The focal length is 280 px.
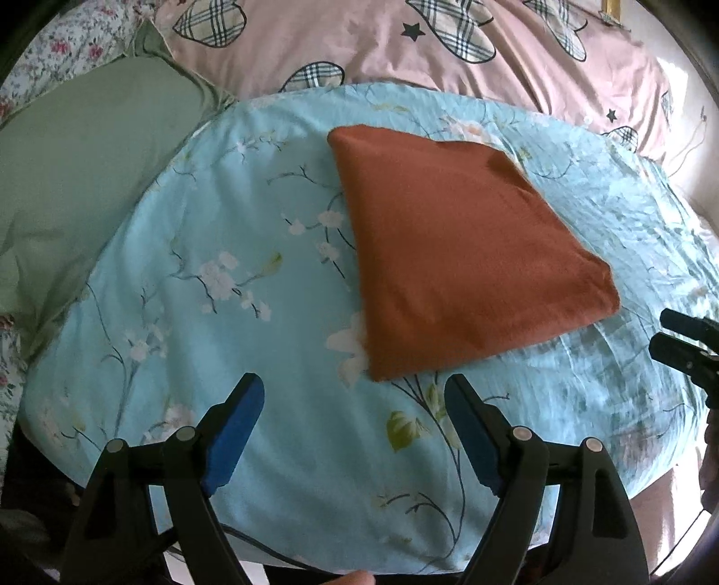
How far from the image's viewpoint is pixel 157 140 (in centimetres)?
32.0

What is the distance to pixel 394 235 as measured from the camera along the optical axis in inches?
8.04

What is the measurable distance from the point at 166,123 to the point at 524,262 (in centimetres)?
56.2

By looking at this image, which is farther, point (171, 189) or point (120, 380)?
point (171, 189)

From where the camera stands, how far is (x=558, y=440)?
15.1 cm

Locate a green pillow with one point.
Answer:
(81,170)

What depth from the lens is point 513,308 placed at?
0.184 metres

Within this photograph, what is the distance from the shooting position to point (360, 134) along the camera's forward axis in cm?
30.2

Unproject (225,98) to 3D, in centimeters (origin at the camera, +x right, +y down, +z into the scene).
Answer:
(-28.0, -44.7, 44.0)

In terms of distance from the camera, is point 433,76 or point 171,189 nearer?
point 171,189

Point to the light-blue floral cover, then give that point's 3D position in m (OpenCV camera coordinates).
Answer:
(251,315), at (-0.082, 0.010, 0.216)

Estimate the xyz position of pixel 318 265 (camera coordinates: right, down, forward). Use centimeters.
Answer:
(-3.0, -3.4, 24.4)

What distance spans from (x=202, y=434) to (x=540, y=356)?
237 mm

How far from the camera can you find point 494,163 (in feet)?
0.966

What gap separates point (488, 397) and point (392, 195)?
0.582ft

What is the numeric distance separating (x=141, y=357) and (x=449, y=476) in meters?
0.265

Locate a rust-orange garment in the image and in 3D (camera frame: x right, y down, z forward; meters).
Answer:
(454,261), at (0.076, -0.032, 0.198)

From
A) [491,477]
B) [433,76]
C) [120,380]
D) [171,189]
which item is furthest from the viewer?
[433,76]

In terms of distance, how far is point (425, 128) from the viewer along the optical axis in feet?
1.254

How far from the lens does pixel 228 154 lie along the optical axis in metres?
0.360
